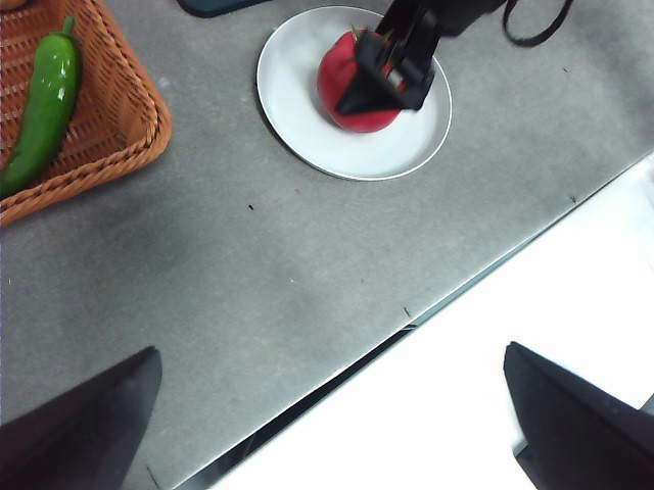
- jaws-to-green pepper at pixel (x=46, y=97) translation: 21.1 centimetres left; 5.4 centimetres up; 25.0 centimetres forward
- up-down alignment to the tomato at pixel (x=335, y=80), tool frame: 6.5 centimetres up
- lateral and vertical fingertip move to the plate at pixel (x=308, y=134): 2.5 centimetres left; 1.9 centimetres up
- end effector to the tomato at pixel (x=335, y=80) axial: 31.1 centimetres
